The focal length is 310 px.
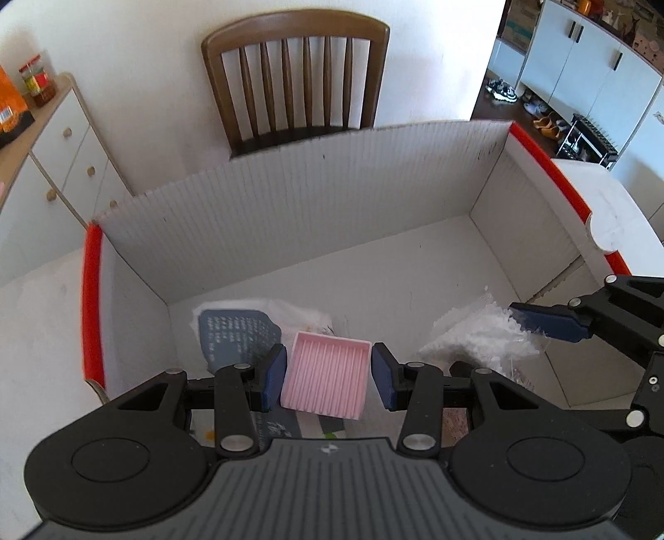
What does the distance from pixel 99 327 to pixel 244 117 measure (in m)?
0.806

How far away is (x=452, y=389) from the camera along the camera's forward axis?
89 millimetres

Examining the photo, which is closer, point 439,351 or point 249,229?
point 439,351

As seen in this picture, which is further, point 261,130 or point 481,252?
point 261,130

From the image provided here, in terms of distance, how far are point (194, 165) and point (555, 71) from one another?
2296mm

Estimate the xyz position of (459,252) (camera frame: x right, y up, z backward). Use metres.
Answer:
(0.110, 0.020, -0.243)

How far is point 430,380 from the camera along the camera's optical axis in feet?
0.297

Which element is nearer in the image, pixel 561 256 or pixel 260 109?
pixel 561 256

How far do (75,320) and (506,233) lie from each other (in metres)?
0.377

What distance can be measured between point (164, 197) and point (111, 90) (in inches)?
30.62

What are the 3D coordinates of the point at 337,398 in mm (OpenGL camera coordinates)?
(4, -56, -137)

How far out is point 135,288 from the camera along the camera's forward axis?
0.162m

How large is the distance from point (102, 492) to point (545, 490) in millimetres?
82

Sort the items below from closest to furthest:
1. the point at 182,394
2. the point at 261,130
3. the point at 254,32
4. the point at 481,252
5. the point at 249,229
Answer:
the point at 182,394 < the point at 249,229 < the point at 481,252 < the point at 254,32 < the point at 261,130

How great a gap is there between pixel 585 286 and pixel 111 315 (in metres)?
0.272

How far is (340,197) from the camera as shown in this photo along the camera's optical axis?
0.611ft

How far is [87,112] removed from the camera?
22.23 inches

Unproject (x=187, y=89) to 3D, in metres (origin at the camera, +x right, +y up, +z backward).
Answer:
(-0.374, 0.497, -0.657)

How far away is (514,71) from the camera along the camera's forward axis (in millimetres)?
1696

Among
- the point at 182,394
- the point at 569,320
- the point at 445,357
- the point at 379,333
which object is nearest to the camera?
the point at 182,394

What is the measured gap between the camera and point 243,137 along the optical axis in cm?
81.1

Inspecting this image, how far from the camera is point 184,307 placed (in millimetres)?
216

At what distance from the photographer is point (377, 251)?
0.789ft
